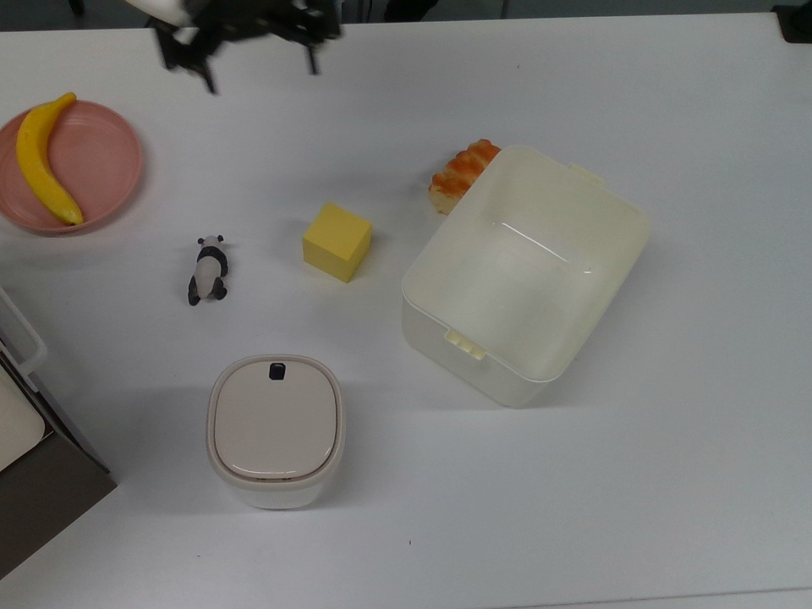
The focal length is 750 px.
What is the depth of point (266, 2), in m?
0.554
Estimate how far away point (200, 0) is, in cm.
54.5
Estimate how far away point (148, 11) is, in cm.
48.5
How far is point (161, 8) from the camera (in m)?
0.473
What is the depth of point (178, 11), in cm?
48.7
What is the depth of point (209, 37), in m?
0.601
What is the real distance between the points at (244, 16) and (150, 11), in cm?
9.1
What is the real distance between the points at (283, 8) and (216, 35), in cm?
5.7
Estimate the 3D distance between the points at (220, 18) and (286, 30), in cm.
6.7
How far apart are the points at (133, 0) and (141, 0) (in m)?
0.008
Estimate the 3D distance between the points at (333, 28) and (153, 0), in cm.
18.6
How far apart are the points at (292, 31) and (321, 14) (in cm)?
2.7
